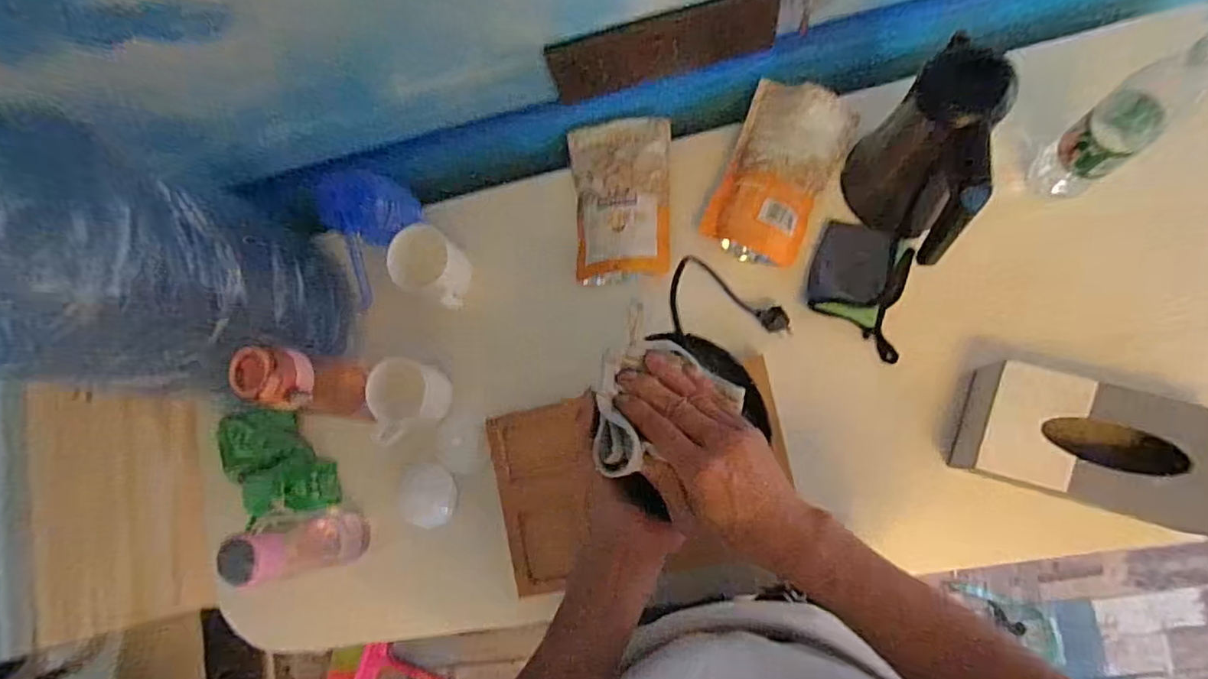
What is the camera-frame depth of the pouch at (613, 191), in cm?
74.8
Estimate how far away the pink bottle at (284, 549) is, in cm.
69.8
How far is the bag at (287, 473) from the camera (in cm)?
82.5
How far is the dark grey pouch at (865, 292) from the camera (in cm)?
69.9
